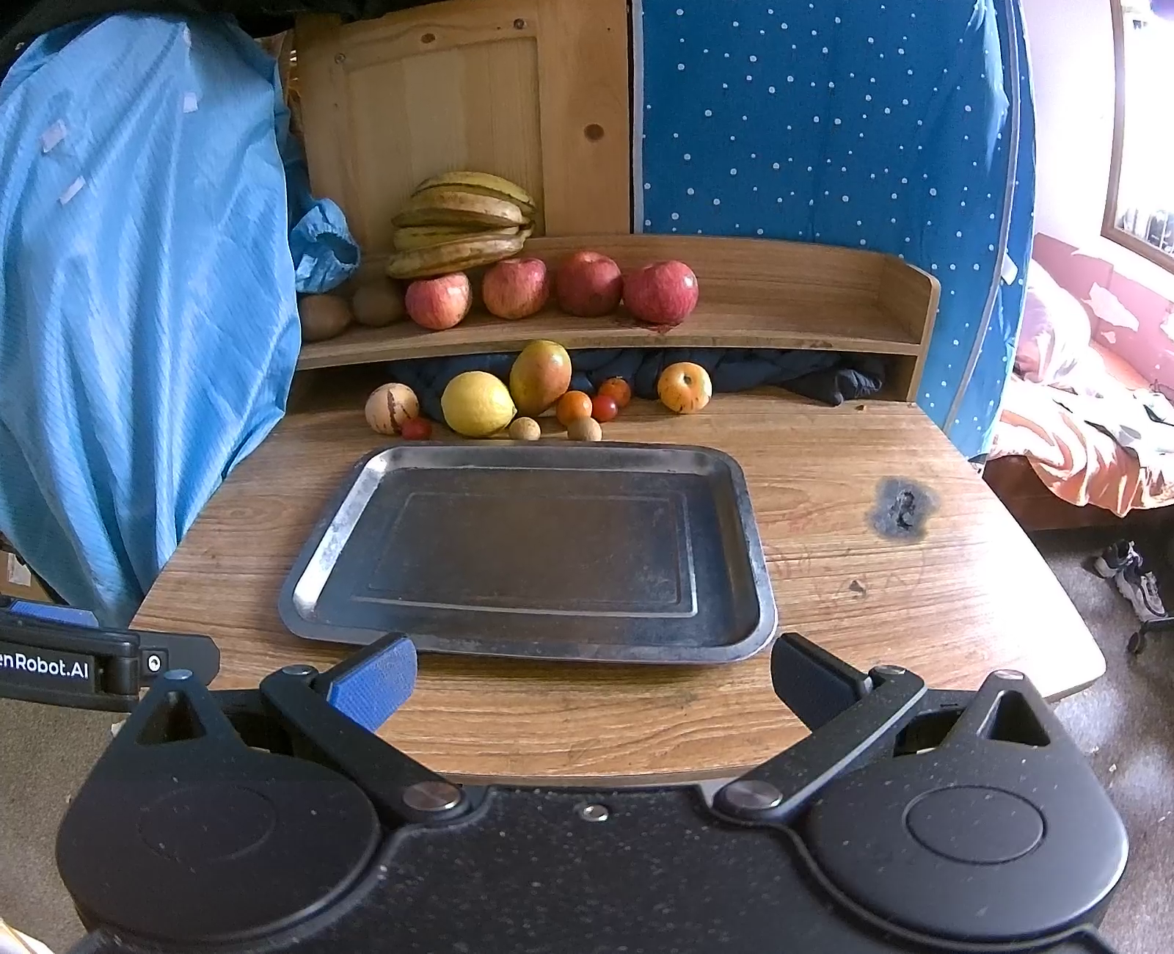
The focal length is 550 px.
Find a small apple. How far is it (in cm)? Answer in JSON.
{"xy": [683, 387], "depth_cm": 46.6}
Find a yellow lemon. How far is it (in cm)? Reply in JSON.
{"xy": [478, 404], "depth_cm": 43.8}
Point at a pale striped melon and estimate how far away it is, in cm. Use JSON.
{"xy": [392, 406], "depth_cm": 45.5}
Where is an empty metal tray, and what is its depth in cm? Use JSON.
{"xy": [748, 528], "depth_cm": 34.8}
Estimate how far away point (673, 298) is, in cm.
46.4
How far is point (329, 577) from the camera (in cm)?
33.5
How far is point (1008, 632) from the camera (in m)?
0.278
